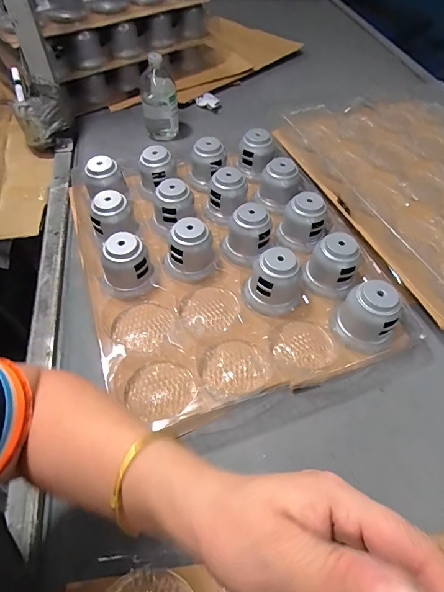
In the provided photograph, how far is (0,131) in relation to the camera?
2.750 ft

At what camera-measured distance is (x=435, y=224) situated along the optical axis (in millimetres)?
603

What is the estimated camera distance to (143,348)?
0.52 m

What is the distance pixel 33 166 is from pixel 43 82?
17.2 cm

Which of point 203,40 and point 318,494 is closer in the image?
point 318,494

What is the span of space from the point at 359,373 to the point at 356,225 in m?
0.27

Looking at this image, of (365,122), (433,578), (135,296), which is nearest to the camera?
(433,578)

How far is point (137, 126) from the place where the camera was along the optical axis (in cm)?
86.1

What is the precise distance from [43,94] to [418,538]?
88.6cm

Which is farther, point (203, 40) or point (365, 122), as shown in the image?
point (203, 40)

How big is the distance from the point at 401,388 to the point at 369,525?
0.40 meters

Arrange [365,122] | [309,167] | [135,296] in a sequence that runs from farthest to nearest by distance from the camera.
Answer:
[365,122], [309,167], [135,296]

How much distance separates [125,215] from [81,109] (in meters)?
0.46

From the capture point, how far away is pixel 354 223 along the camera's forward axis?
0.64 metres

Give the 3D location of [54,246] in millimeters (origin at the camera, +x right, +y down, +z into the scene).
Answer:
(-302, -89, 627)

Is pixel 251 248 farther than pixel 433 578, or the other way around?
pixel 251 248

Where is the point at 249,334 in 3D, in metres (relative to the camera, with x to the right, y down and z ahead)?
(0.041, 0.056, 0.530)

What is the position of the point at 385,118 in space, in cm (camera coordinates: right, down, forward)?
(37.9, -41.2, 81.6)

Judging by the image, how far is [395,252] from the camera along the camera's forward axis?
596mm

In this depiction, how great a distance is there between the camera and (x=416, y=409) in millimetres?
487

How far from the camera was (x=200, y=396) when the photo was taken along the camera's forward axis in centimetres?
44.0

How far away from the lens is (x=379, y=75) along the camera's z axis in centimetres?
108.0

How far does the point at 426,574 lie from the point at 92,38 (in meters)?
1.06
